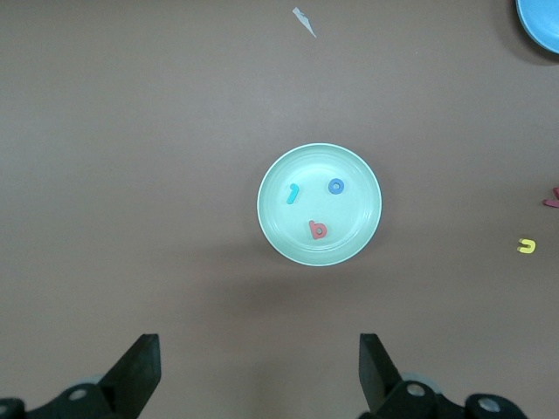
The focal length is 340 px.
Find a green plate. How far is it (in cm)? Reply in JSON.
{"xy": [319, 202], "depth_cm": 55.6}
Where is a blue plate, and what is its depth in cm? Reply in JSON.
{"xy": [538, 15], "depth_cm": 51.2}
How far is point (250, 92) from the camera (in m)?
0.537
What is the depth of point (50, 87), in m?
0.538
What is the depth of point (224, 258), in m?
0.577
